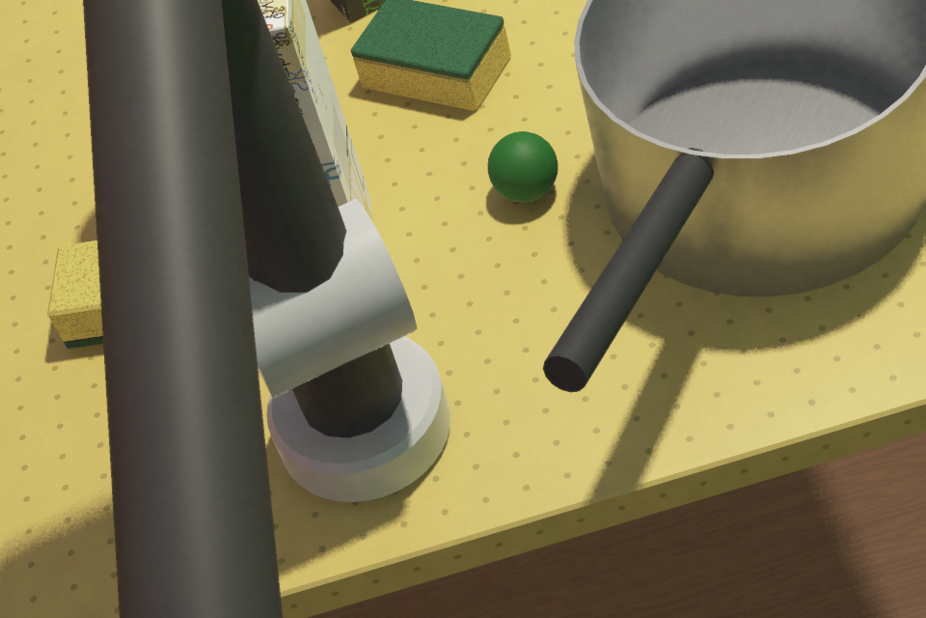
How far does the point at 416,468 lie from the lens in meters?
0.928

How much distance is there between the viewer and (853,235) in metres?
0.945

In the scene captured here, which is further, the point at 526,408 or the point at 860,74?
the point at 860,74

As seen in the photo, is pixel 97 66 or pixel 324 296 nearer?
pixel 97 66

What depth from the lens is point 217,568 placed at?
1.931 feet

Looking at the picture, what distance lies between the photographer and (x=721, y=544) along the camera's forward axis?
1.933 metres

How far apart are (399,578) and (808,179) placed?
30.2 centimetres

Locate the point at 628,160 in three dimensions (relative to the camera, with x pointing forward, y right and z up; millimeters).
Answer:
(938, 90, 81)

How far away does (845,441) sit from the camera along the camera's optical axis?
0.920 meters

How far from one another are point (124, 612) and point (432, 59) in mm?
580

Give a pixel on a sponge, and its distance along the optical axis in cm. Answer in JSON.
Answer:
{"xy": [431, 52], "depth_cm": 110.6}

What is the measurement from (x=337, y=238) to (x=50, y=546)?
262 mm

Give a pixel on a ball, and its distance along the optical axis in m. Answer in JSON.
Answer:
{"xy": [522, 166], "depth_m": 1.023}

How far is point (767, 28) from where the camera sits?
107.0 centimetres

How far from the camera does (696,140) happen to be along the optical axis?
1056 millimetres

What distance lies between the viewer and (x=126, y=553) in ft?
1.967

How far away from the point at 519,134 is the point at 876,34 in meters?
0.221

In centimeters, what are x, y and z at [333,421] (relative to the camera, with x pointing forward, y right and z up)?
(91.1, -6.9, -5.9)

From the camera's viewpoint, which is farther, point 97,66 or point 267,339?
point 267,339
